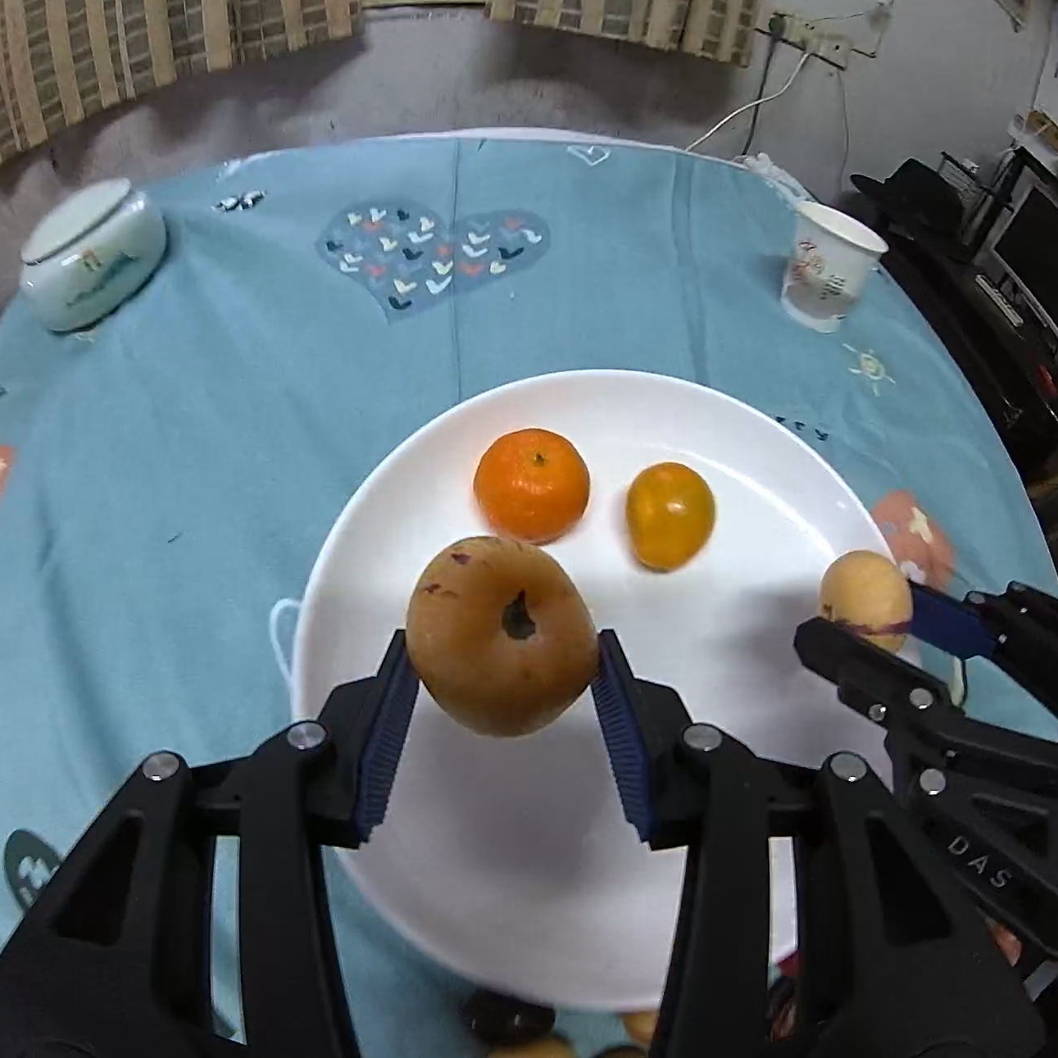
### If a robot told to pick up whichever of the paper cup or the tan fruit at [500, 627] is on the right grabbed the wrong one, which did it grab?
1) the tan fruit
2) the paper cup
1

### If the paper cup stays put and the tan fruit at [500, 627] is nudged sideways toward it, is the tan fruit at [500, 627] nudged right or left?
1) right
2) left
1

